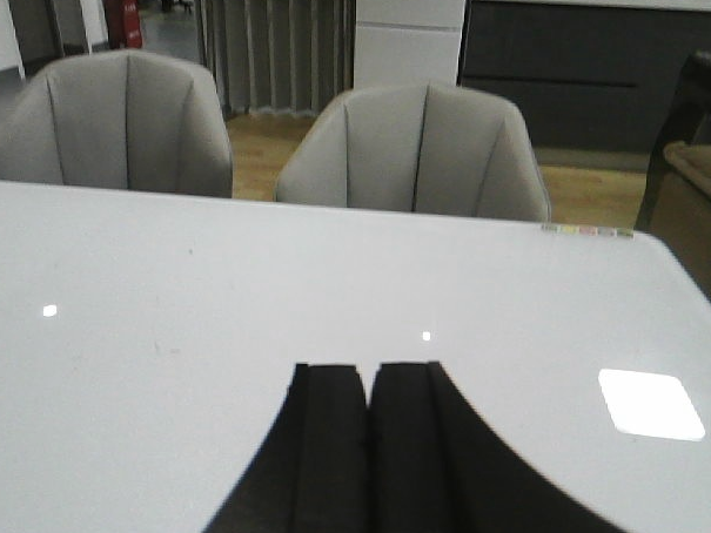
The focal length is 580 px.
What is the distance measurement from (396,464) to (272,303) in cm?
60.7

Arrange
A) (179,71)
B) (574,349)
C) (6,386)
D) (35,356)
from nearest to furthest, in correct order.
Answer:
1. (6,386)
2. (35,356)
3. (574,349)
4. (179,71)

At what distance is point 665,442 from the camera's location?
0.522 m

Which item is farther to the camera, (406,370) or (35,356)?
(35,356)

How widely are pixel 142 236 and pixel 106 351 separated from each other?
0.261 metres

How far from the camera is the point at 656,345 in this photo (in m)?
0.645

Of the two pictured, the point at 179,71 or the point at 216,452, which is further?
the point at 179,71

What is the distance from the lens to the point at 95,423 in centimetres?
51.4

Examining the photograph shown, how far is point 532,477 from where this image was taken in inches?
3.11

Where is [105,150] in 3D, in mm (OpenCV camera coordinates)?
(-534, -247, 1240)

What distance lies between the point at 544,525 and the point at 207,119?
1.177 meters

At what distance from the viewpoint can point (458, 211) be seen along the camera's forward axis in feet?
3.470

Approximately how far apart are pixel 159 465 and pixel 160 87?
3.042ft

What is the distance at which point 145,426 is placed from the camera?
51.3 centimetres

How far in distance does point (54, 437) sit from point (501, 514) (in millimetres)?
519

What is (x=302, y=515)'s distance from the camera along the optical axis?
0.247 feet

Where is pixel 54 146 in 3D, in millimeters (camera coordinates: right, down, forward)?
(-623, -250, 1206)

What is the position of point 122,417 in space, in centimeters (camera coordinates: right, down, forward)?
(-20.6, 13.3, 52.1)

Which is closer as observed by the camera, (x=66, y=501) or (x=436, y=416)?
(x=436, y=416)

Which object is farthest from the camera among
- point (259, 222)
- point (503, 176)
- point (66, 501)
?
point (503, 176)

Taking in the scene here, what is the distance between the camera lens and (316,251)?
80.2 centimetres

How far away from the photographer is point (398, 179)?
109.1 cm

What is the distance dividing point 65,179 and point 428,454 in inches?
51.91
